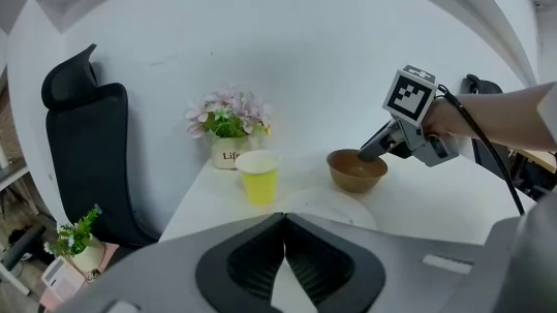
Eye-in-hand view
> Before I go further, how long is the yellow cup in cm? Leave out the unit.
9.6
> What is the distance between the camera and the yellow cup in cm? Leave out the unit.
26.6
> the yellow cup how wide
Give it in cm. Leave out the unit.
5.3
